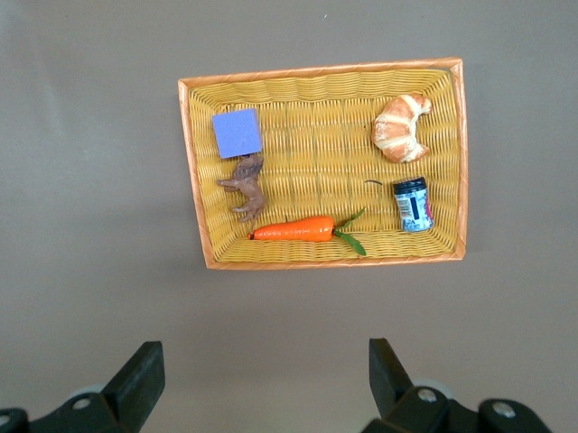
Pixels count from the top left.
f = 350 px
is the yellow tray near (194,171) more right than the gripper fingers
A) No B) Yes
A
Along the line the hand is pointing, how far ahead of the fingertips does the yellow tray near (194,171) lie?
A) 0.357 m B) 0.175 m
A
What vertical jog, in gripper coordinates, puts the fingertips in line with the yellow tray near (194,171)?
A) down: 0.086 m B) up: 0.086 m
B
